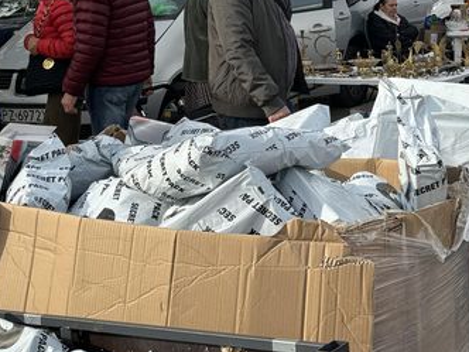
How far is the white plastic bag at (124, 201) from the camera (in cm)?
263.7
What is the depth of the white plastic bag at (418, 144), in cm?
289.6
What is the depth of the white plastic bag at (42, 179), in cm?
280.7
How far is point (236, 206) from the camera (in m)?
2.521
